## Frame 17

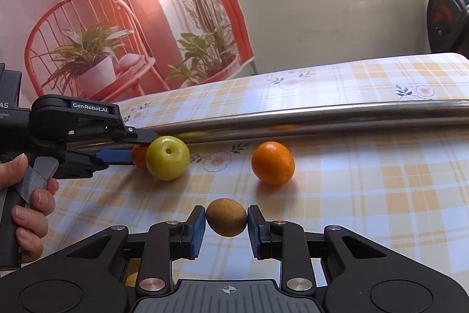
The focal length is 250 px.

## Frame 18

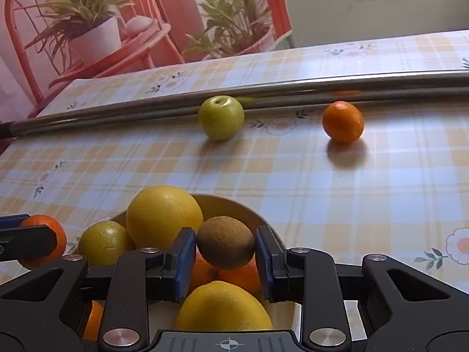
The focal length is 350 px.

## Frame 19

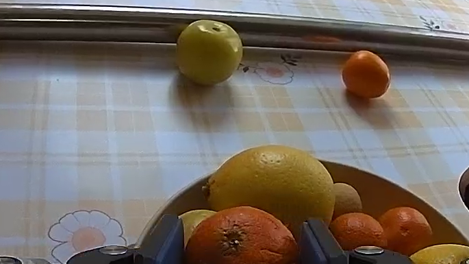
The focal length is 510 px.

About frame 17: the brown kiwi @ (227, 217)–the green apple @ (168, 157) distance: 13.1 cm.
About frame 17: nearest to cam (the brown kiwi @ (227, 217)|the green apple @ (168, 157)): The brown kiwi.
